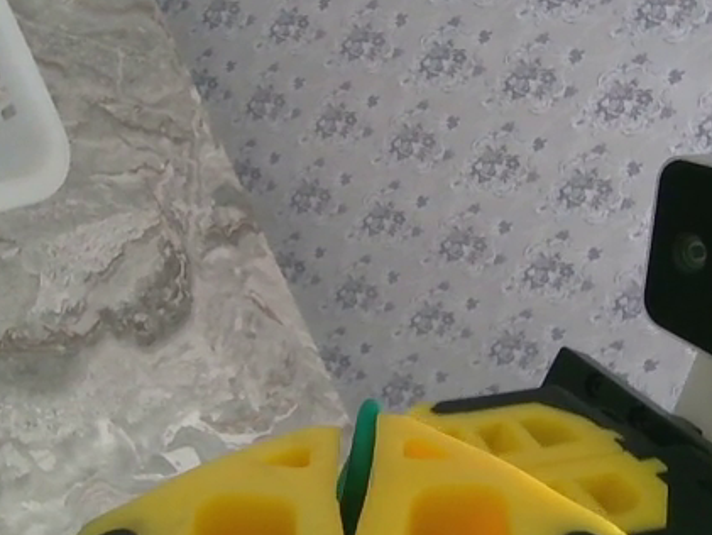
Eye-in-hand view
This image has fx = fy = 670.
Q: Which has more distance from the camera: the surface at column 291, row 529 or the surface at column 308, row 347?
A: The surface at column 308, row 347 sits farther back.
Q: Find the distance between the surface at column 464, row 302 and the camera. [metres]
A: Its depth is about 0.687 m.
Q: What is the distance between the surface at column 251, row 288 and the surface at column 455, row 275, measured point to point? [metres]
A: About 0.210 m.
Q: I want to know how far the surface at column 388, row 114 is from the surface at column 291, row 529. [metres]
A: About 0.630 m apart.
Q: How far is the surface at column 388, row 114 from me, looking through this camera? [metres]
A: The depth is 0.675 m.
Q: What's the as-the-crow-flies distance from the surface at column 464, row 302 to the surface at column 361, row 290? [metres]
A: They're about 0.112 m apart.
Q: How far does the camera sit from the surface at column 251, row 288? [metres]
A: The depth is 0.616 m.
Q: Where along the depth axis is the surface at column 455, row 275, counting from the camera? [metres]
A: About 0.684 m.
